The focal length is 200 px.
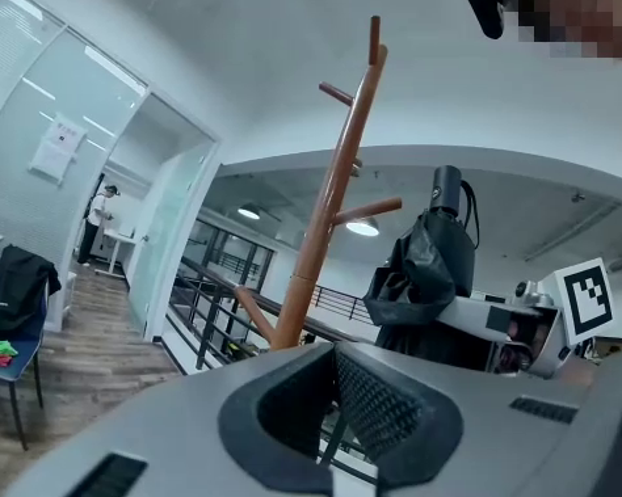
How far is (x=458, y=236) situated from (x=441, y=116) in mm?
1396

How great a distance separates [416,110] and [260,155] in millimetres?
1412

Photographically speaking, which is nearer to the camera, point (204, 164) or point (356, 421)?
point (356, 421)

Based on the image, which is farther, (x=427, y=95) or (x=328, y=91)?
(x=427, y=95)

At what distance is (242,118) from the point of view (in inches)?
84.28

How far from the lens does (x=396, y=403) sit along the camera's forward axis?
0.190 ft

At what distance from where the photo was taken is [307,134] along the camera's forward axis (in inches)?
61.75

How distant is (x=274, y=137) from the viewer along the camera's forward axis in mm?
1799

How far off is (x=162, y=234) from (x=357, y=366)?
263.5cm

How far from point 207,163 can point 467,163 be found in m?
2.363

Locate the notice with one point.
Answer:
(54, 150)

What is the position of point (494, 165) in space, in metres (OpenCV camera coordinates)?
(1.114, -0.518, 0.872)

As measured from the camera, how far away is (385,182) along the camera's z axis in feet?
10.148

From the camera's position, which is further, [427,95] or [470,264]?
[427,95]

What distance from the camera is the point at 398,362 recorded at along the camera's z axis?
0.250ft

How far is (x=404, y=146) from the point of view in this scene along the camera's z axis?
108.5 cm

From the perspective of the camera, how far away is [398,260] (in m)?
0.196

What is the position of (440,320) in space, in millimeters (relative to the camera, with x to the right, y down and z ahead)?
(110, 63, 144)
